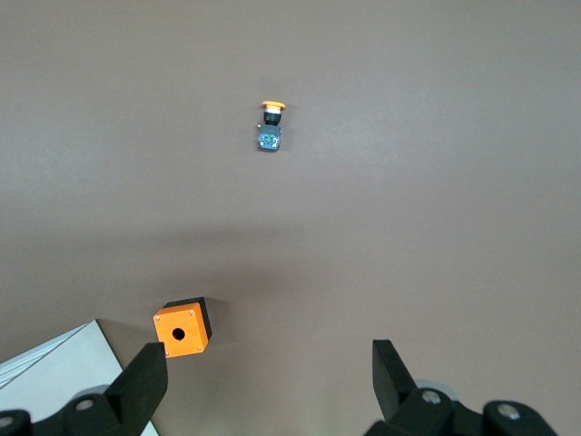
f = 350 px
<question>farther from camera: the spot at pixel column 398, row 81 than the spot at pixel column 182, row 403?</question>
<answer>No</answer>
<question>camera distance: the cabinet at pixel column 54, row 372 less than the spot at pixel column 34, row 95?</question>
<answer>Yes</answer>
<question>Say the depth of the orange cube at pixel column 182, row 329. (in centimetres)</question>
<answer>In this image, the depth of the orange cube at pixel column 182, row 329 is roughly 59.1 cm.</answer>
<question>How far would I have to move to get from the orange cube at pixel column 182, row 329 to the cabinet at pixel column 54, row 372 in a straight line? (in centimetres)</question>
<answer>The estimated distance from the cabinet at pixel column 54, row 372 to the orange cube at pixel column 182, row 329 is 18.8 cm.</answer>
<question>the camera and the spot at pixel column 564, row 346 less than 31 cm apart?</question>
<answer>No</answer>
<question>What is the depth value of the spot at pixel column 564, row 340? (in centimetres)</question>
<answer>The spot at pixel column 564, row 340 lies at roughly 64.0 cm from the camera.</answer>
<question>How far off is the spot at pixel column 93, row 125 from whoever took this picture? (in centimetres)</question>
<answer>The distance between the lens and the spot at pixel column 93, row 125 is 60.8 cm.</answer>
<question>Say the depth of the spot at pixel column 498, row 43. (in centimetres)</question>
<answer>Relative to the camera, the spot at pixel column 498, row 43 sits at a depth of 57.5 cm.</answer>
